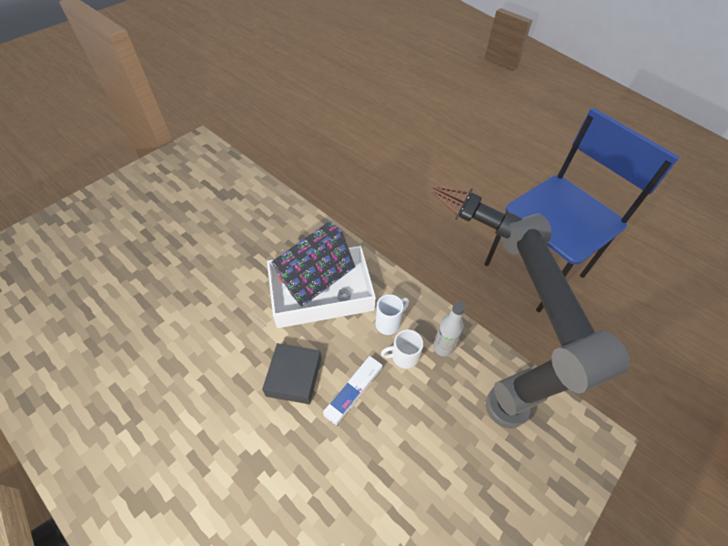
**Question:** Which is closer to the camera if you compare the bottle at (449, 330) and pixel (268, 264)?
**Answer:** The bottle at (449, 330)

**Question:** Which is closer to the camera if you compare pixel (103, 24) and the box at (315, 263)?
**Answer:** The box at (315, 263)

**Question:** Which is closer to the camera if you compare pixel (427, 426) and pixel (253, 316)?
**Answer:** Pixel (427, 426)

